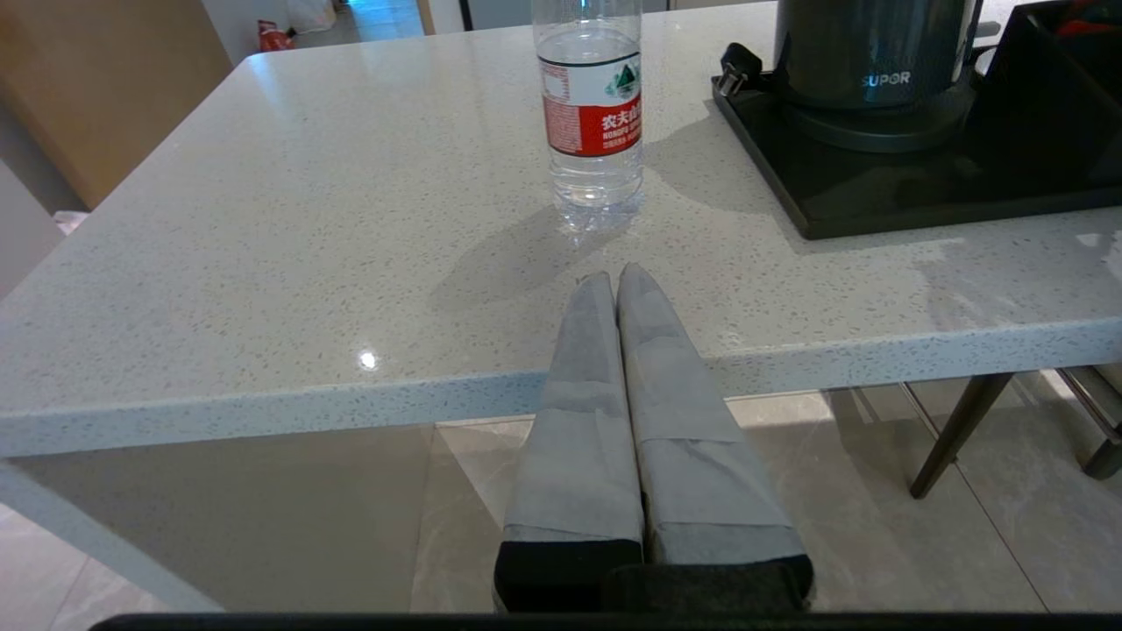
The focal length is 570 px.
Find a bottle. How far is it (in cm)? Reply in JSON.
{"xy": [585, 29], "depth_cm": 29.7}
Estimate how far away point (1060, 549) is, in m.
1.031
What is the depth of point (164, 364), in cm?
33.4
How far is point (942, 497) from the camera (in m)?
1.119
